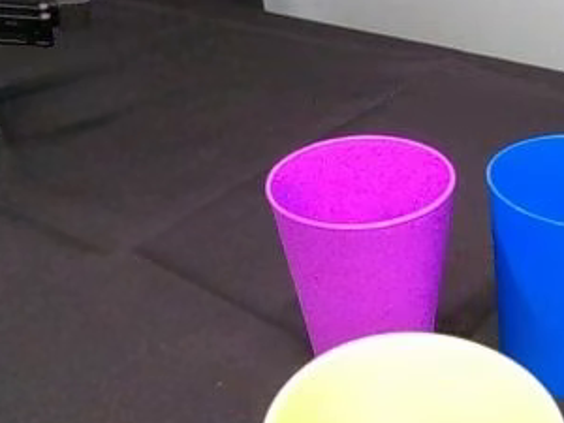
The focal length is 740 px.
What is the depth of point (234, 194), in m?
0.410
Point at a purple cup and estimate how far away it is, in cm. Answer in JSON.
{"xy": [363, 202], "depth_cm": 28.7}
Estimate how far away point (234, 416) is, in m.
0.270
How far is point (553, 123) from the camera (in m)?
0.472
